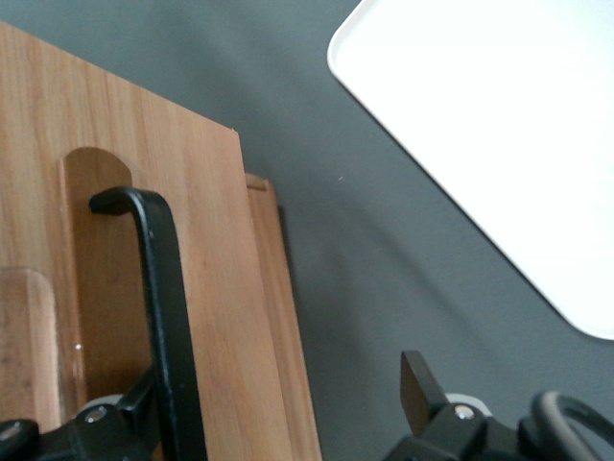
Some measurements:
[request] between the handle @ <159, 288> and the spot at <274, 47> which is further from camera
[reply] the spot at <274, 47>
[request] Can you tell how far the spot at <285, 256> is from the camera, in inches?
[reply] 16.5 inches
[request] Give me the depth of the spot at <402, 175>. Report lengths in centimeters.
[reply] 36.9 centimeters
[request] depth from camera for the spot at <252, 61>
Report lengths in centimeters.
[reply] 45.6 centimeters
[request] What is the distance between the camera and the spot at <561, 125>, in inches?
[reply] 12.2 inches
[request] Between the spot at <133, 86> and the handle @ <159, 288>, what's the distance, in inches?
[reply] 5.1 inches
